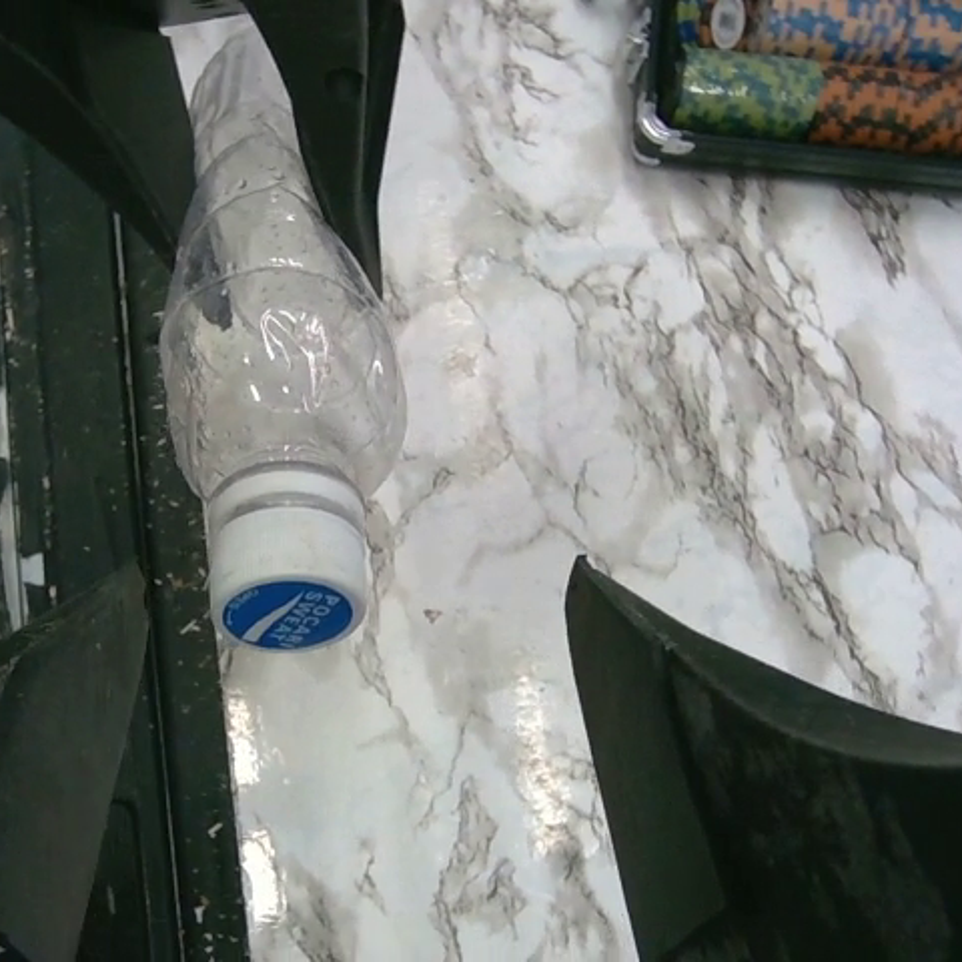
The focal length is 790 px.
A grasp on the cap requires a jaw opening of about 2.9cm.
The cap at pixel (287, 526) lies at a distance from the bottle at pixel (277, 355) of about 3.9cm.
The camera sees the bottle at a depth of 16.1cm.
